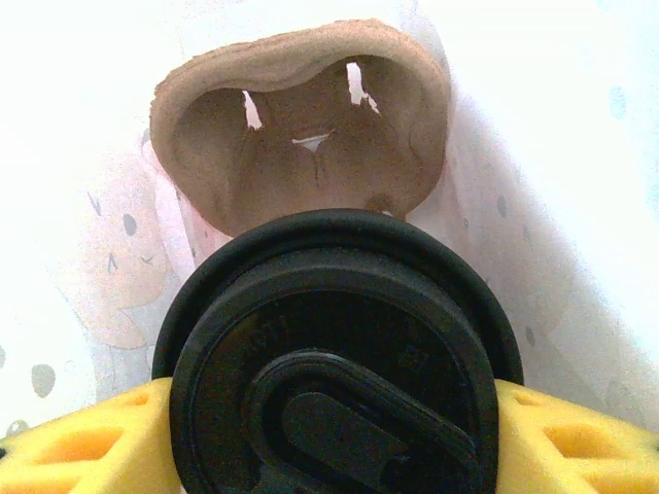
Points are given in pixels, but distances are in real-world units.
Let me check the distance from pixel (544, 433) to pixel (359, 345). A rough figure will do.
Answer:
4 cm
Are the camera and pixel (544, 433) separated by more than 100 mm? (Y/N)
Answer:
N
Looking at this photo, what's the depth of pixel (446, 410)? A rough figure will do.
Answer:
8 cm
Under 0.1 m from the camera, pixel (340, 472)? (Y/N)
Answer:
Y
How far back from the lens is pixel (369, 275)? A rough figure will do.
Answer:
8 cm
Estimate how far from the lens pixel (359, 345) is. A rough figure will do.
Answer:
8 cm
